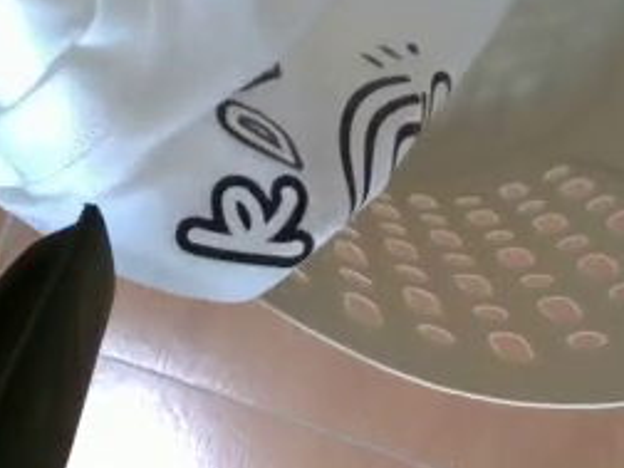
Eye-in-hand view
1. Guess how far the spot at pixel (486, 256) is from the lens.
17.7 inches
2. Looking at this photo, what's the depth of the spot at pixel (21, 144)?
9.6 inches
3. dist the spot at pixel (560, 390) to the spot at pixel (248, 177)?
6.2 inches
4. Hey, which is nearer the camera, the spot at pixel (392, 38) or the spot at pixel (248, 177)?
the spot at pixel (248, 177)
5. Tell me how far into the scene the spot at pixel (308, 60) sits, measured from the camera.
12.5 inches
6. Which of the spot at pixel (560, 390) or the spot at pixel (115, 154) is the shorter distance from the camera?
the spot at pixel (115, 154)
